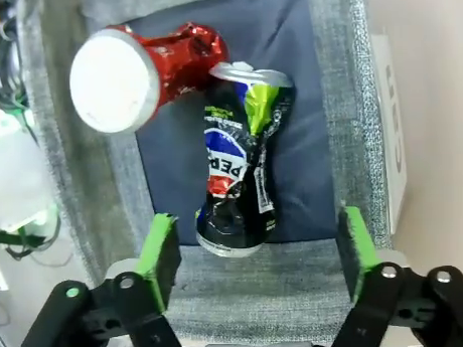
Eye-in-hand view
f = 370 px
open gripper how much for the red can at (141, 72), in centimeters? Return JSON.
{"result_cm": 4.4}
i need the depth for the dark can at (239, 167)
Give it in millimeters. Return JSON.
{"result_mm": 240}
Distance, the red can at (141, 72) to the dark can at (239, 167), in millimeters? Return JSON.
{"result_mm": 104}
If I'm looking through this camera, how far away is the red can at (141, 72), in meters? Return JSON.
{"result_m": 0.160}
